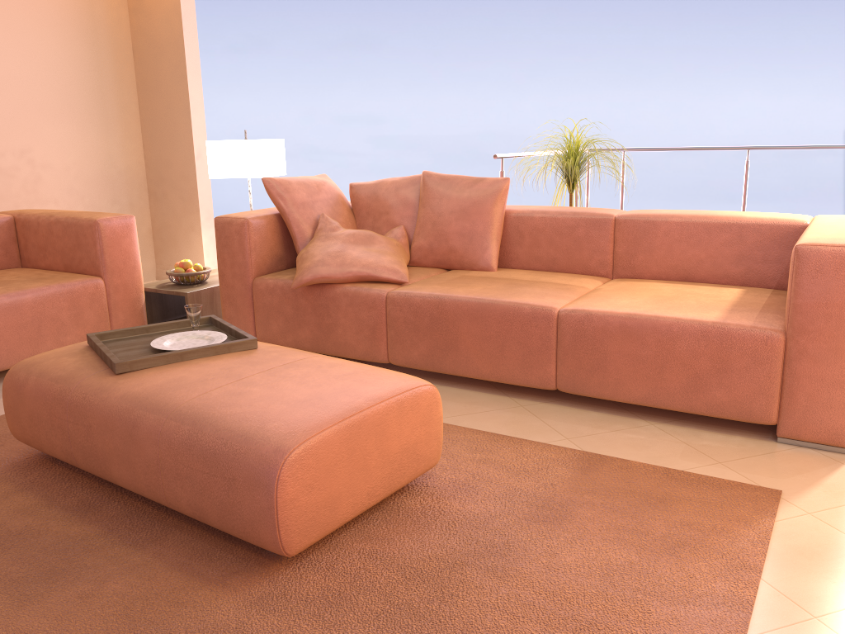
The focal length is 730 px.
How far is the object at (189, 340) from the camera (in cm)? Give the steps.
Edges: (150, 345), (225, 334)
Physical size ≈ 24.9 cm
Apparent size = √((225 − 150)² + (345 − 334)²) = 76 px
Distance = focal length × physical size / apparent size = 730 × 24.9 / 76 = 239.2 cm
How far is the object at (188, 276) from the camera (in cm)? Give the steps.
Edges: (166, 272), (212, 271)
Physical size ≈ 24.8 cm
Apparent size = √((212 − 166)² + (272 − 271)²) = 46 px
Distance = focal length × physical size / apparent size = 730 × 24.8 / 46 = 393.6 cm
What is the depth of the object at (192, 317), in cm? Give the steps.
Edges: (193, 303), (193, 329)
Physical size ≈ 9.2 cm
Apparent size = 329 − 303 = 26 px
Distance = focal length × physical size / apparent size = 730 × 9.2 / 26 = 258.3 cm
